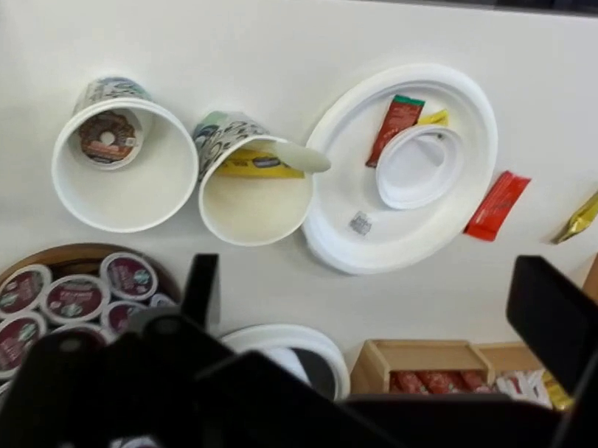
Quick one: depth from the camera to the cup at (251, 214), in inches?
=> I'd estimate 16.4 in.
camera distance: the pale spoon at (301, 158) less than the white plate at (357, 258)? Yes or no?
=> Yes
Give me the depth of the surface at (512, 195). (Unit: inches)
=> Somewhere near 24.8 in.
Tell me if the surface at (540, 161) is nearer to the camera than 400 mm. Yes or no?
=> No
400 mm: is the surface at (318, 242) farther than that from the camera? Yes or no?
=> Yes
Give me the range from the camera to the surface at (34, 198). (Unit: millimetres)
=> Maybe 441 mm.
